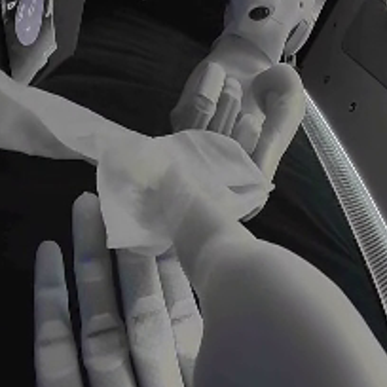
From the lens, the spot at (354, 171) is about 158 cm away.
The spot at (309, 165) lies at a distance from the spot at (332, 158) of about 25 cm.
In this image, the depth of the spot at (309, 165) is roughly 173 cm.
